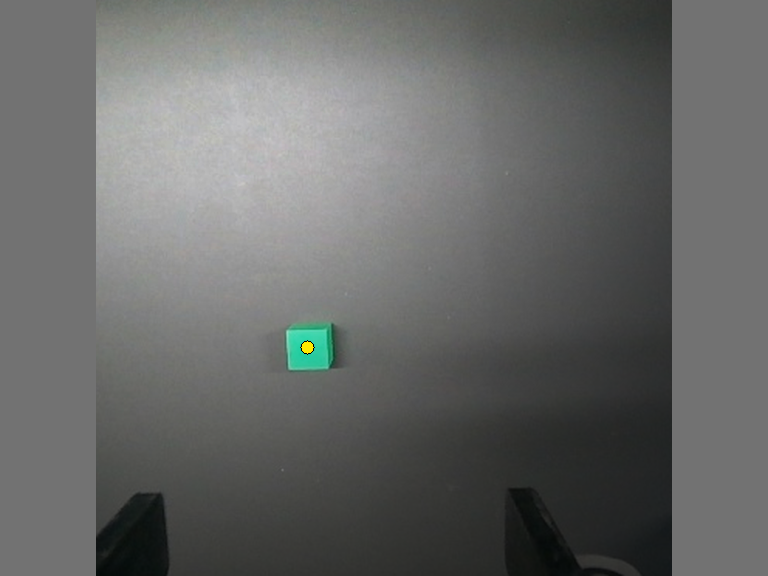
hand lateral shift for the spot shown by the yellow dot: 0.051 m to the left
